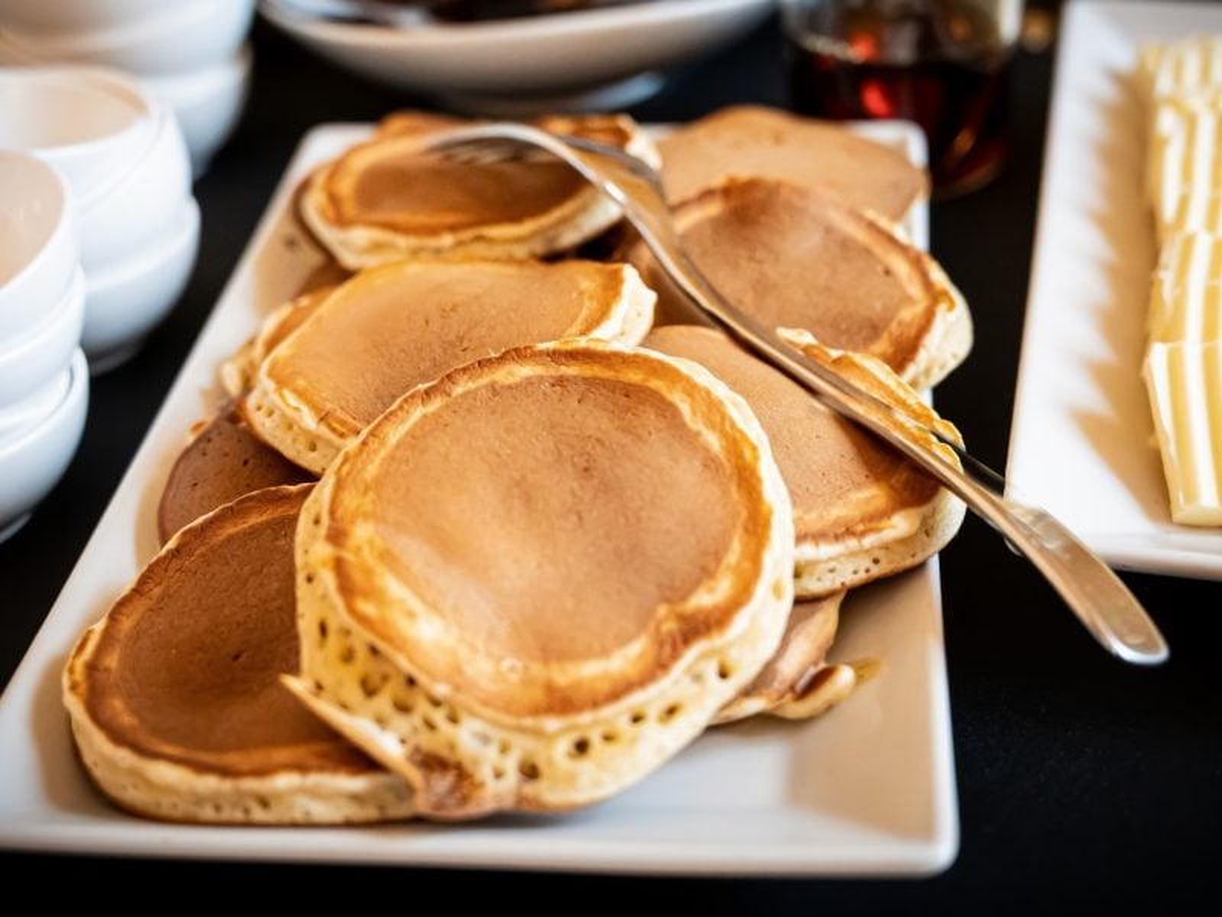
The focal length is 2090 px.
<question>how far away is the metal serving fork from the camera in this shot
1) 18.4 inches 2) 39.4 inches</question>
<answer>1</answer>
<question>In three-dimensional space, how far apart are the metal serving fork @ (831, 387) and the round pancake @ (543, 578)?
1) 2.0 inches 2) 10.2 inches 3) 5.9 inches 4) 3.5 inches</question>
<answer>4</answer>
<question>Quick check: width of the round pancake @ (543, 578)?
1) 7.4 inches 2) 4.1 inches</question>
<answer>2</answer>
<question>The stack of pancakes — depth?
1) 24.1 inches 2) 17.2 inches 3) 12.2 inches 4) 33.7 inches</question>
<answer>2</answer>
